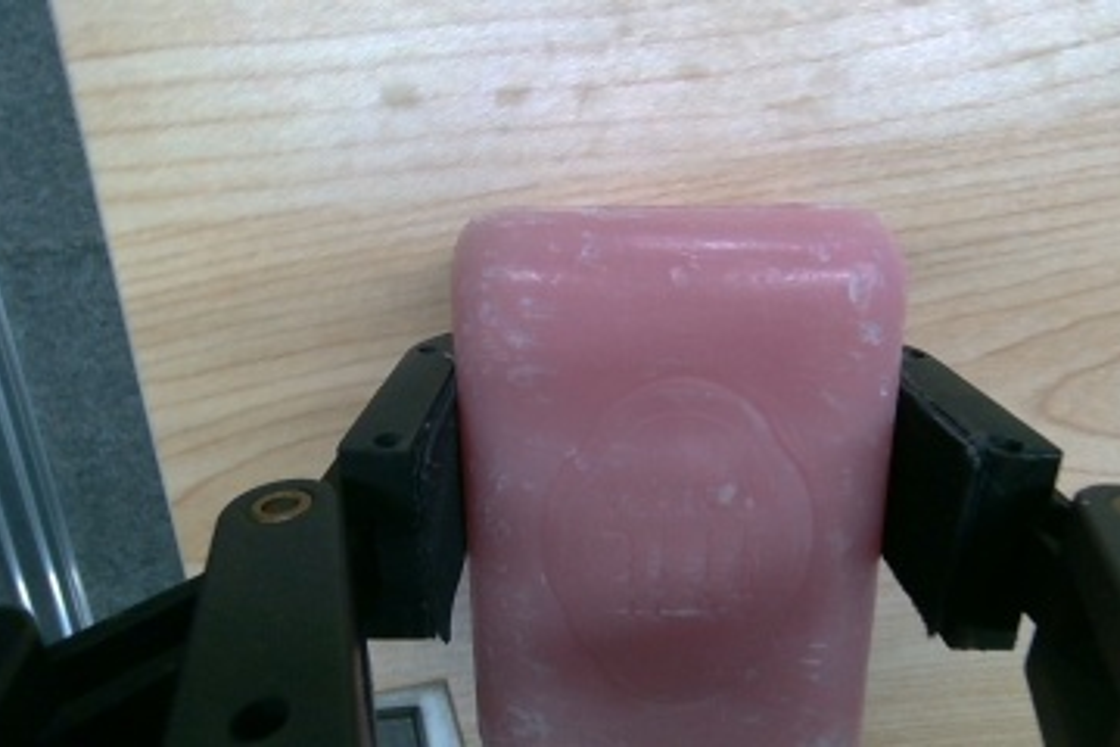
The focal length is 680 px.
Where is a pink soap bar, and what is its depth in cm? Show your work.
Pixel: (679, 334)
Edge pixels: (468, 476), (885, 476)
Span in pixels = 885 - 468 = 417 px
True span: about 4.7 cm
Distance = focal length * true span / span in pixels = 680 * 4.7 / 417 = 7.7 cm
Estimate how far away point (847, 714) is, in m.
0.080
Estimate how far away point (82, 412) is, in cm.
81.1
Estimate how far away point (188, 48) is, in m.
0.100
